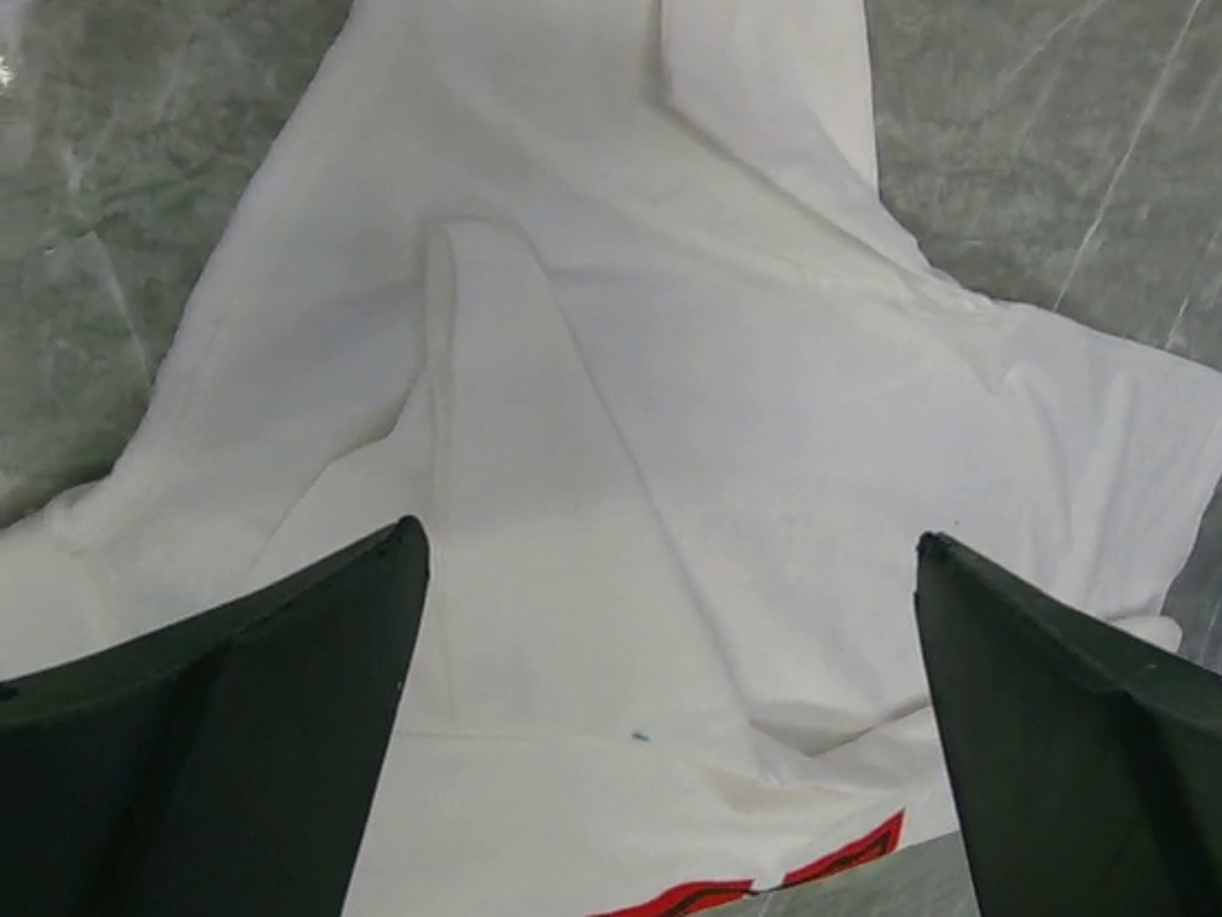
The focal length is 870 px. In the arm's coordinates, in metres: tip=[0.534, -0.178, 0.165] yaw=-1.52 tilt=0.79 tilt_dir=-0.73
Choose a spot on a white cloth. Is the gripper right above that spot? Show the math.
White cloth: at (562, 286)
Going straight down, the gripper lands at: (412, 364)
Gap right in the picture ≈ 0.050 m
Gap up in the picture ≈ 0.018 m
Picture right, in the arm's axes = (cos(yaw), sin(yaw)) = (cos(-1.52), sin(-1.52)) = (0.051, -0.999)
Picture up, in the arm's axes = (-sin(yaw), cos(yaw)) = (0.999, 0.051)
Move = gap right * picture right + gap up * picture up = 0.050 * (0.051, -0.999) + 0.018 * (0.999, 0.051) = (0.021, -0.049) m
Goal = tip + move = (0.534, -0.178) + (0.021, -0.049) = (0.555, -0.227) m
Distance to move = sqrt(0.021^2 + (-0.049)^2) = 0.053 m
Lined up (within 0.02 m)? 0.053 >= 0.02, so no
